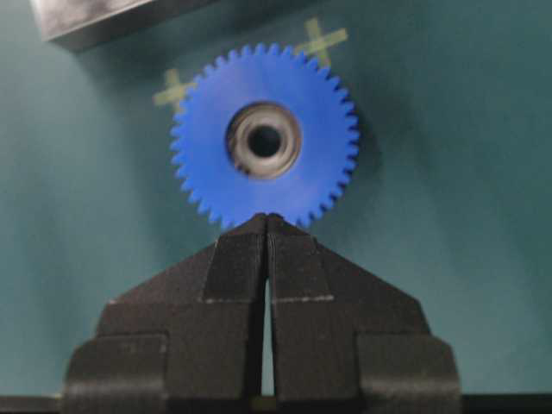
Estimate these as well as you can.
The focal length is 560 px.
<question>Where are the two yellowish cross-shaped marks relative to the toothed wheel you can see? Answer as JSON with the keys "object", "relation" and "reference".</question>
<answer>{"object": "two yellowish cross-shaped marks", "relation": "next to", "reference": "toothed wheel"}</answer>
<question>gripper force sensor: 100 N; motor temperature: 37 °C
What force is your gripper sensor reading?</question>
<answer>100 N</answer>
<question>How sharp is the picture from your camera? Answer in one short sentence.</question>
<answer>The picture is somewhat soft and slightly blurry.</answer>
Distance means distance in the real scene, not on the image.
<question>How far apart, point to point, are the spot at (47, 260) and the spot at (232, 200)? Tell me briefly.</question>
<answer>Roughly 0.106 m.</answer>
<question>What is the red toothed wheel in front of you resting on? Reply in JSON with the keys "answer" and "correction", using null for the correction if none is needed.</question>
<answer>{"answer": "a dark green surface", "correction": "the toothed wheel is blue, not red"}</answer>
